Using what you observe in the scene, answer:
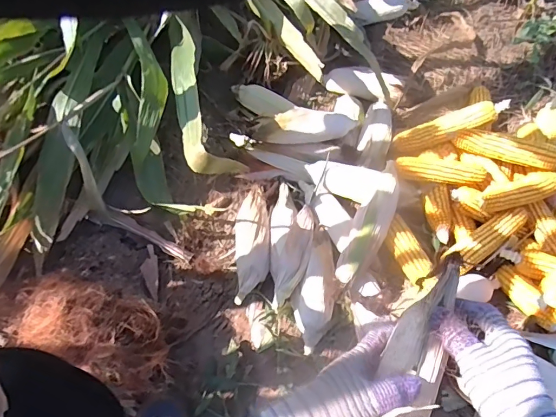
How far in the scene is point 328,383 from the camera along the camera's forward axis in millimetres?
349

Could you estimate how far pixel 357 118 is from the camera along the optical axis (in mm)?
876

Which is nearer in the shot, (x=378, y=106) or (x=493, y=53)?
(x=378, y=106)

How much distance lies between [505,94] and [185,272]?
814 millimetres

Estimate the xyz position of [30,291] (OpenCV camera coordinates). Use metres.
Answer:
(-0.375, 0.125, 0.653)

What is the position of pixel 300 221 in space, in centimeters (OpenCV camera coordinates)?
(4.2, 2.5, 76.7)

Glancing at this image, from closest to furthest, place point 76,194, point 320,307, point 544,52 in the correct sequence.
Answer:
point 320,307 < point 76,194 < point 544,52

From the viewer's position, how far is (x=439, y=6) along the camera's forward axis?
1056 millimetres

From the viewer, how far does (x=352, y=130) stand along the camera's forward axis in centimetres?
86.8

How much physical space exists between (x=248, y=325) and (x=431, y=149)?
0.49 metres

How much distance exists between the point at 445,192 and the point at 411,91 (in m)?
0.29

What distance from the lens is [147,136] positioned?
30.94 inches

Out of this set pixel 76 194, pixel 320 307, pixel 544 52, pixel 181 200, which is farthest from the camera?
pixel 544 52

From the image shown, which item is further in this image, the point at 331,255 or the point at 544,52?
the point at 544,52

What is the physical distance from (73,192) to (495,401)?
28.78 inches

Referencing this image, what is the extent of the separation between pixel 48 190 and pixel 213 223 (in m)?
0.29

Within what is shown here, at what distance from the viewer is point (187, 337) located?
0.72m

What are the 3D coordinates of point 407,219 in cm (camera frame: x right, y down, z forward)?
(25.4, 2.1, 78.2)

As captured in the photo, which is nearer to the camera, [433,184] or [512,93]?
[433,184]

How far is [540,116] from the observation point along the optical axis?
0.87 meters

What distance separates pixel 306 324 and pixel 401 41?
759 millimetres

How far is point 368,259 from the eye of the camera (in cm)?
70.1

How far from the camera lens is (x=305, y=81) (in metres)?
0.94
